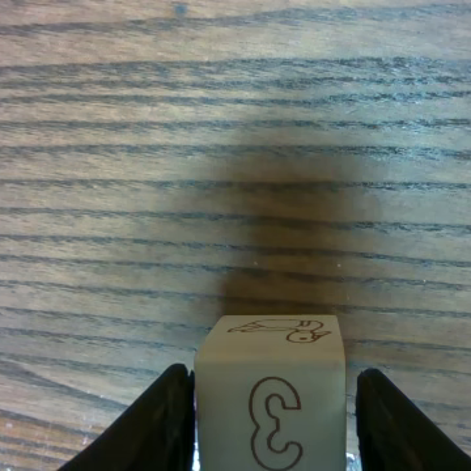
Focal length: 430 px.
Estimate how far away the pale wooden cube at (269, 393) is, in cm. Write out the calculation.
True span ≈ 2.8 cm
Edges: (194, 393), (343, 393)
Apparent span = 343 − 194 = 149 px
Depth = focal length × true span / apparent span = 430 × 2.8 / 149 = 8.1 cm
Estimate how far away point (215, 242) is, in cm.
11.3
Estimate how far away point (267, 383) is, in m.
0.080
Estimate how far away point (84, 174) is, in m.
0.113
